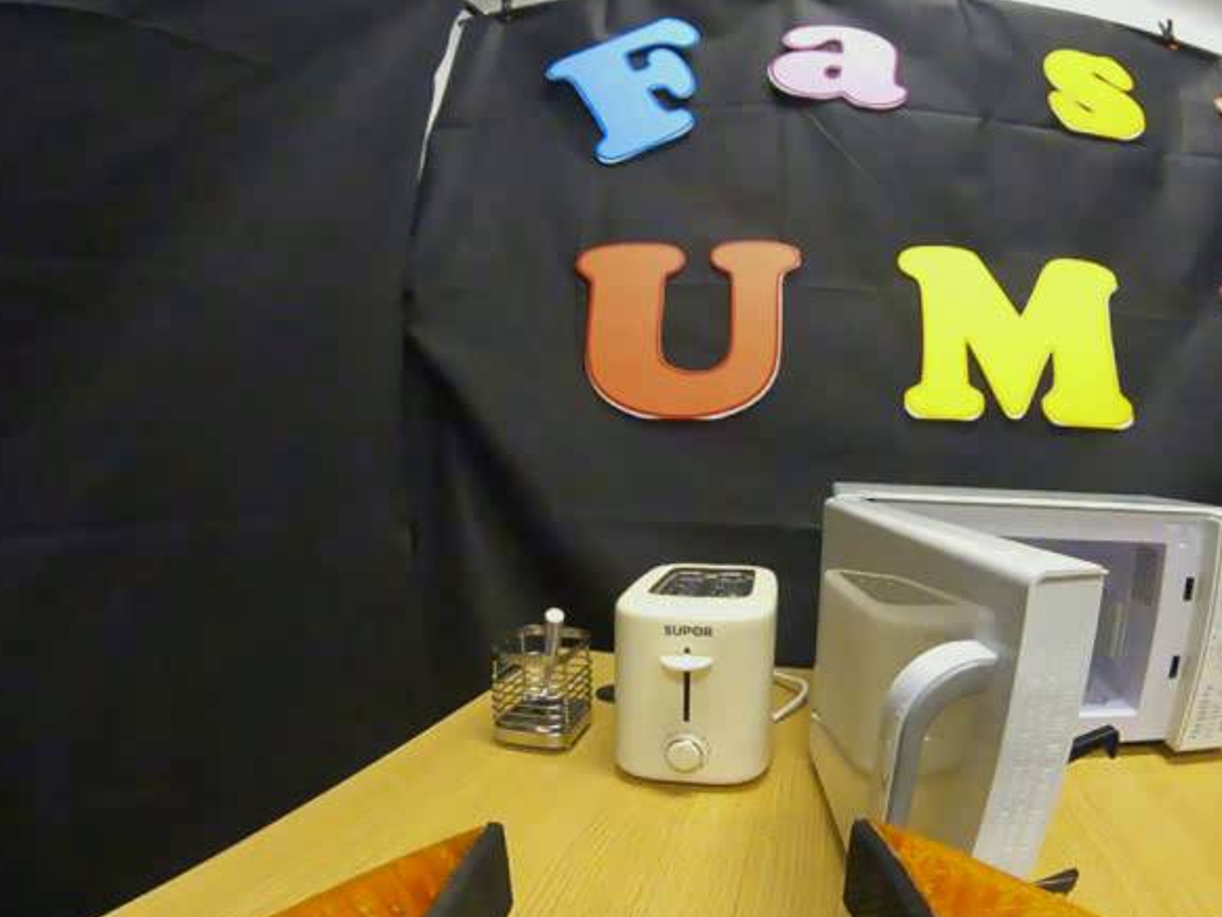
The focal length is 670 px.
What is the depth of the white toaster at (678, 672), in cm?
51.9
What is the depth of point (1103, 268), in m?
0.82
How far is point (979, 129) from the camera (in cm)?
83.5
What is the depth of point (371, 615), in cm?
88.4
